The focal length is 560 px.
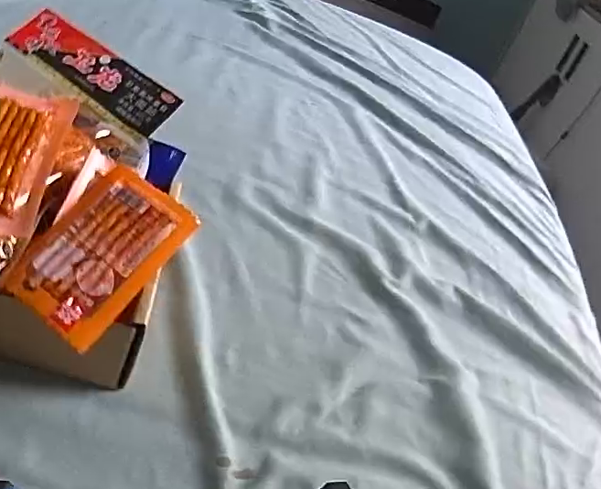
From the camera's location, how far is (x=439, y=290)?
52.9 centimetres

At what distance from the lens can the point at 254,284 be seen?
47.8 centimetres

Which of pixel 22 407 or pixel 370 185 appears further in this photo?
pixel 370 185

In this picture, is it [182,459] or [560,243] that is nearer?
[182,459]

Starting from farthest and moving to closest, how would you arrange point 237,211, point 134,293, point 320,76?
point 320,76 → point 237,211 → point 134,293

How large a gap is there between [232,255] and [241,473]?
0.693ft

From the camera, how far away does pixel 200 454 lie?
0.339 metres

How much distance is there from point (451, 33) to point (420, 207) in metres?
1.469

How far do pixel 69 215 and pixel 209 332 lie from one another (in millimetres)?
146

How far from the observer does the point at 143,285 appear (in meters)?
0.324

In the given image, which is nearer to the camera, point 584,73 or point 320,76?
point 320,76

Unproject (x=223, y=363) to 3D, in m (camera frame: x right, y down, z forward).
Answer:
(-0.055, 0.086, 0.405)

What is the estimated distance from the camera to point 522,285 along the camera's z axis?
56.6 centimetres

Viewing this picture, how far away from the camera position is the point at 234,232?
523mm

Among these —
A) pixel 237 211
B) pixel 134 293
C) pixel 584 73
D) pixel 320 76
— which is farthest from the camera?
pixel 584 73

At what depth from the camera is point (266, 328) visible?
1.451ft

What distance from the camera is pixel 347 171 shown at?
2.228ft

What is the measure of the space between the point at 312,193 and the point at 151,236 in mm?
300

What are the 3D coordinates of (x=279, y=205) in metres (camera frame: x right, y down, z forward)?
(-0.021, -0.040, 0.586)

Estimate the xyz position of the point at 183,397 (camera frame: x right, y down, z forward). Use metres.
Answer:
(-0.079, 0.104, 0.372)

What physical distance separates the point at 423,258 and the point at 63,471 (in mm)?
398

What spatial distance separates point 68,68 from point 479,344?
1.338 ft

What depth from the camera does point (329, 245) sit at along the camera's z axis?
55.4 centimetres
